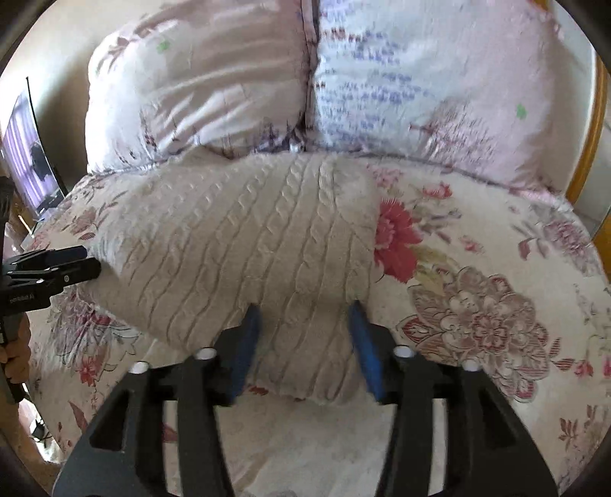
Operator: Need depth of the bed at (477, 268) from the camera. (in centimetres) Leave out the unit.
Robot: 16.8
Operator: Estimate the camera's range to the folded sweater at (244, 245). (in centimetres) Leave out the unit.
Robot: 13.1
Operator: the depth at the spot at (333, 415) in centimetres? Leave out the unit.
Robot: 10.7
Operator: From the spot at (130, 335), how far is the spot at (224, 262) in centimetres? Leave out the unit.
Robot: 11.1
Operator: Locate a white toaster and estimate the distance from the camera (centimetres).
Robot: no white toaster visible
